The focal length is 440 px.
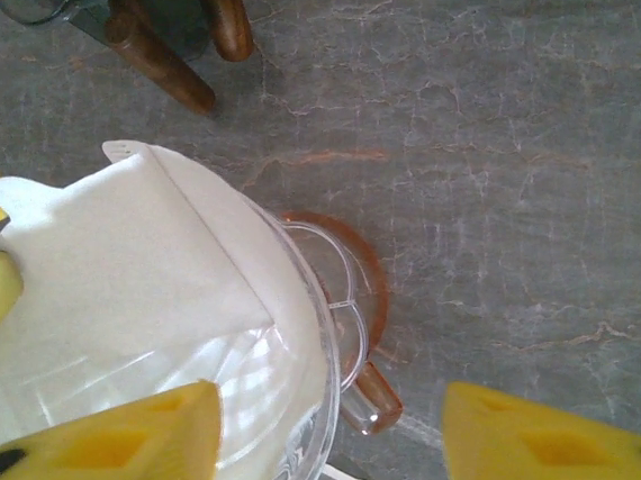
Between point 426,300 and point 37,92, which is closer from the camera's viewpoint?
point 426,300

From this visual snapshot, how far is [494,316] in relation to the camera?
249 millimetres

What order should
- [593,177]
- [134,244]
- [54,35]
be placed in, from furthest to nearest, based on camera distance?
1. [54,35]
2. [593,177]
3. [134,244]

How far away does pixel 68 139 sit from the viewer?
1.061ft

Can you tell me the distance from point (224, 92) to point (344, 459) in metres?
0.247

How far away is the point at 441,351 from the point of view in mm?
256

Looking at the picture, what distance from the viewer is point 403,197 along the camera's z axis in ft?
0.859

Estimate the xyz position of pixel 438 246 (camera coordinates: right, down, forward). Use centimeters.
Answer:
(6.9, 0.4, 25.7)

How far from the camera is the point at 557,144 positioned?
24.0 cm

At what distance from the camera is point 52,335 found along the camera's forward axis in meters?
0.128

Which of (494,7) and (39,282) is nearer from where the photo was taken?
(39,282)

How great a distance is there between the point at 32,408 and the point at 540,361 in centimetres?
23.7

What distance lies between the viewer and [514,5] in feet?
0.805

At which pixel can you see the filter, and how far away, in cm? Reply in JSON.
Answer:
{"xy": [114, 277], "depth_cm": 12.1}

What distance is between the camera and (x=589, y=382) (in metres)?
0.236

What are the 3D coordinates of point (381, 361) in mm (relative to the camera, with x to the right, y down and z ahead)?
(37, 74, 265)

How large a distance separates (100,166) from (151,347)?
23.1cm

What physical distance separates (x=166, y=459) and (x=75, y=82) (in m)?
0.334
